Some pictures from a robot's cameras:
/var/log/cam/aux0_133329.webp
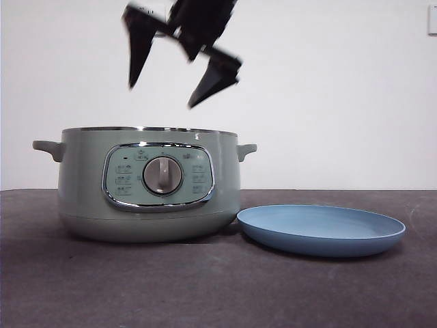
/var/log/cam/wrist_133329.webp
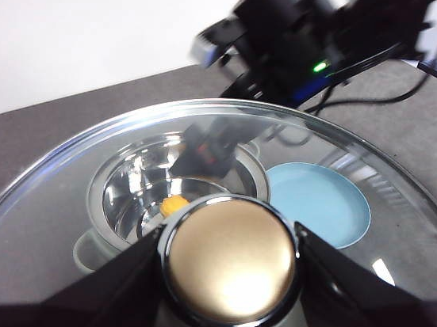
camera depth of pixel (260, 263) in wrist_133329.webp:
9.8 centimetres
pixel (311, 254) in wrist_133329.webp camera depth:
10.3 centimetres
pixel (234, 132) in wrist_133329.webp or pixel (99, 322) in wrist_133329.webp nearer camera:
Pixel (99, 322) in wrist_133329.webp
